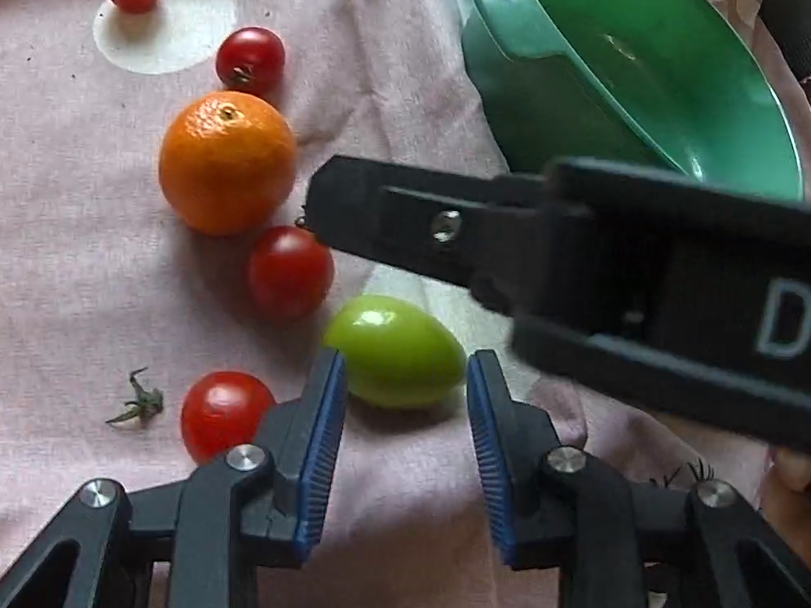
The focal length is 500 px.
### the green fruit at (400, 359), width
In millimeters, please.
I'd put it at 41mm.

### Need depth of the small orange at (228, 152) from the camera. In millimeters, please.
About 135mm from the camera.

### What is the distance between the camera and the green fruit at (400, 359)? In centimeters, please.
It's roughly 13.7cm from the lens.

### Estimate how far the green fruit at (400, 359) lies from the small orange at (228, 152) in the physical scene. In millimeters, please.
~76mm

